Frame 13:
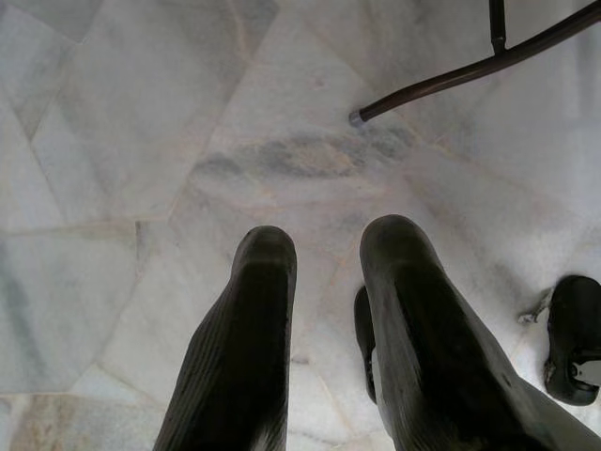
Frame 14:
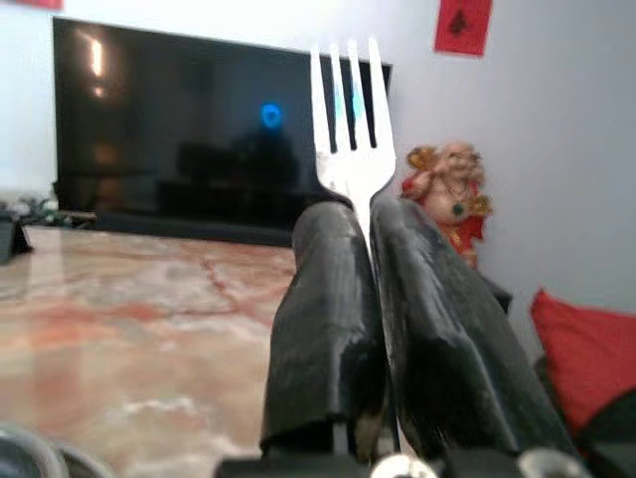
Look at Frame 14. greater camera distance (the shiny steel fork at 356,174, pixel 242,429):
pixel 242,429
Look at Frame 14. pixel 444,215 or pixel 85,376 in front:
pixel 85,376
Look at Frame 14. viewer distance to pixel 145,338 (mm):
442
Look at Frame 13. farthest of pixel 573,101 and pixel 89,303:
pixel 89,303
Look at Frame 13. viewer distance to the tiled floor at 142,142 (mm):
678
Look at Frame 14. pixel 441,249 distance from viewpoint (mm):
73
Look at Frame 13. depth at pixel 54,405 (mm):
674
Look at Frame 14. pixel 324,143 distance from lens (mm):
126
